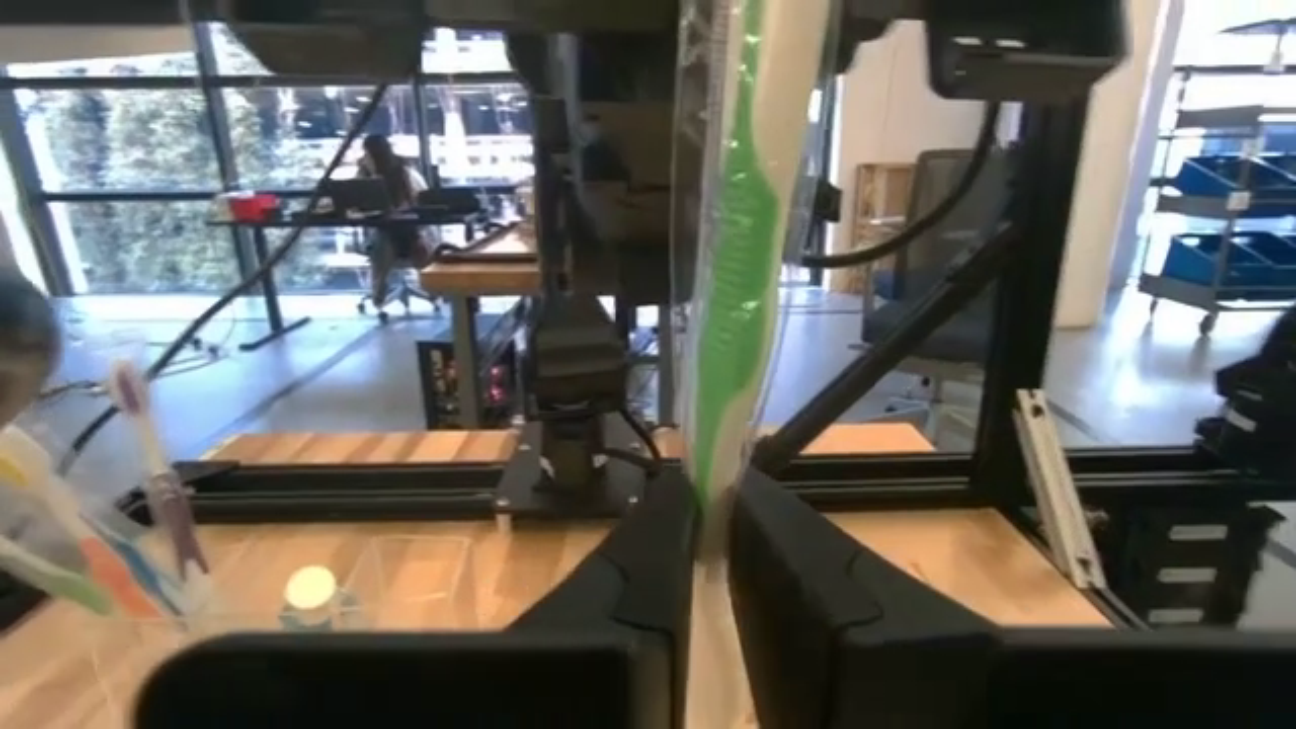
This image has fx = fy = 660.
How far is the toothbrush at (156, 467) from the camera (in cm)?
34.2
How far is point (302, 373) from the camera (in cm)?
336.1
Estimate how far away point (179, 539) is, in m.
0.344
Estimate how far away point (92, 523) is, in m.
0.308
